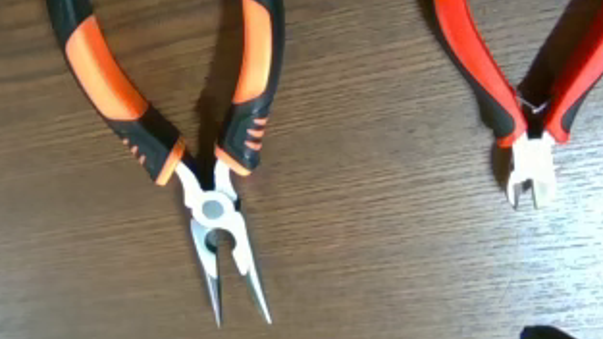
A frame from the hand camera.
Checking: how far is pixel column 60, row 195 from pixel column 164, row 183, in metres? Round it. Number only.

0.05

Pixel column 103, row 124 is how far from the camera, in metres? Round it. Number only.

0.23

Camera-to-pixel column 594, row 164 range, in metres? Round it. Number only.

0.24

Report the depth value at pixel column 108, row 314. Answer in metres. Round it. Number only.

0.28

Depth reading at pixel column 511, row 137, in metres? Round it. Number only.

0.23

